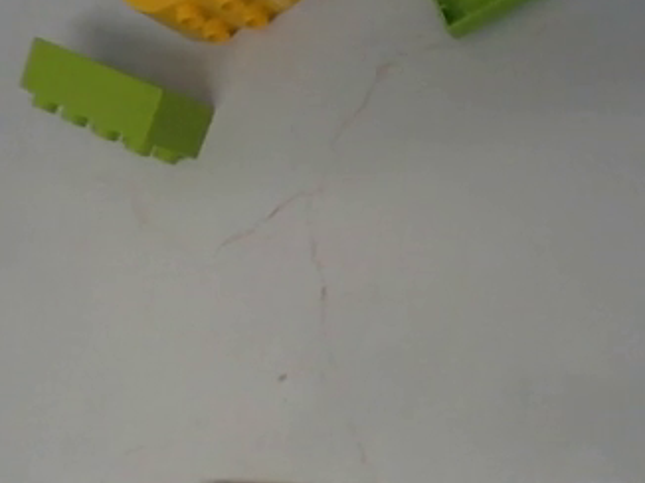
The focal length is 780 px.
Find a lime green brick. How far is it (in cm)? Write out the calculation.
Pixel: (161, 123)
Opposite edges: (24, 69), (202, 141)
Size in pixels = √((202 - 24)² + (141 - 69)²) = 192 px
Actual size ≈ 7.0 cm
Distance from the camera = focal length · actual size / size in pixels = 780 · 7.0 / 192 = 28.4 cm
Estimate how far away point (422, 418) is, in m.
0.251
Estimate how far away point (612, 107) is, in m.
0.224
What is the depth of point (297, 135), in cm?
26.9
